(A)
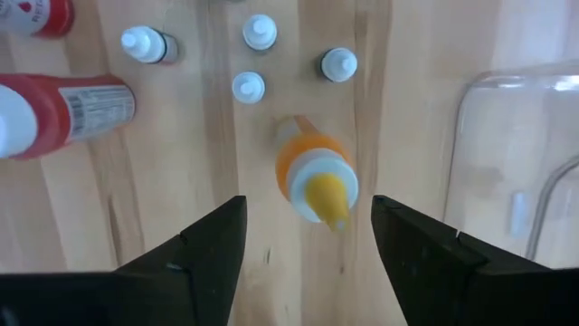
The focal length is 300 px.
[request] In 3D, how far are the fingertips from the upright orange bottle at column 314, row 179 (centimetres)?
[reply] 1.3cm
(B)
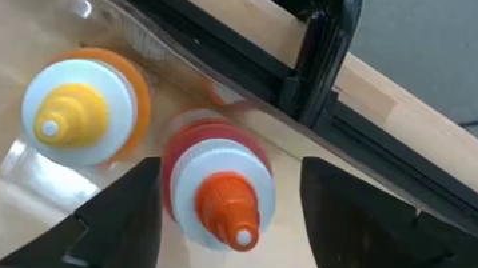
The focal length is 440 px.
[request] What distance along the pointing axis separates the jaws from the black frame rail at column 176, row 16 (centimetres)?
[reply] 9.5cm
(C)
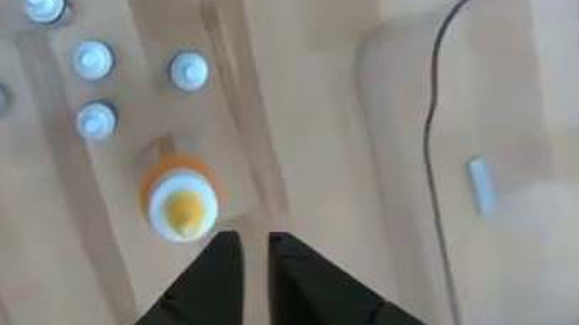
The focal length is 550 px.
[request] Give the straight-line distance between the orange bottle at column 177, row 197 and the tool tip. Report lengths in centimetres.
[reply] 10.3cm
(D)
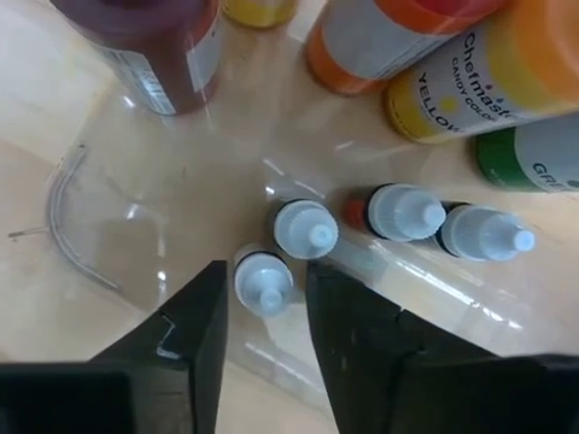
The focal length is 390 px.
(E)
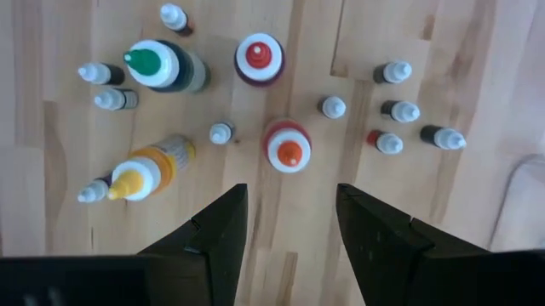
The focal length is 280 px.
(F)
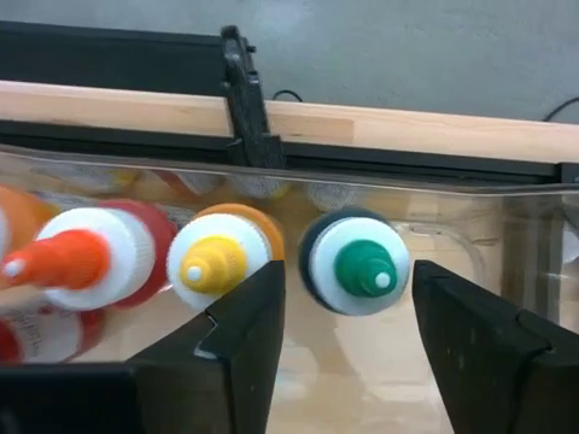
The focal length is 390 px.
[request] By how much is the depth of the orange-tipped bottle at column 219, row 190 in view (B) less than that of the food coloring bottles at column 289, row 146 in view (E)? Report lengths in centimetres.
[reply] 6.6cm
